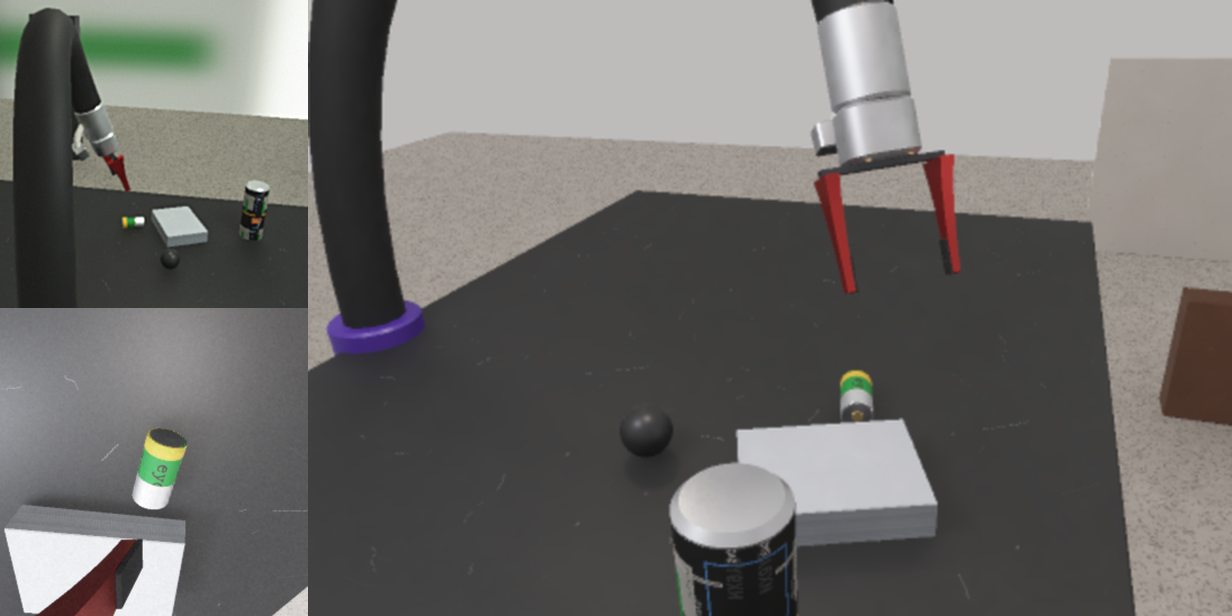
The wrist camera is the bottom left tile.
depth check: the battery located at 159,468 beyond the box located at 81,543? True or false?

False.

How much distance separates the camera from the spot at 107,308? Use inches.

It's about 7.0 inches away.

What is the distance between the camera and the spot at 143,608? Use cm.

It's roughly 26.7 centimeters from the lens.

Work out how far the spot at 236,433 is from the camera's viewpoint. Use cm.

About 20.3 centimeters.

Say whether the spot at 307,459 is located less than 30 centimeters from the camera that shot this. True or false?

True.

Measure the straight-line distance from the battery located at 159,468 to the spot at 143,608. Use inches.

It's about 5.7 inches.

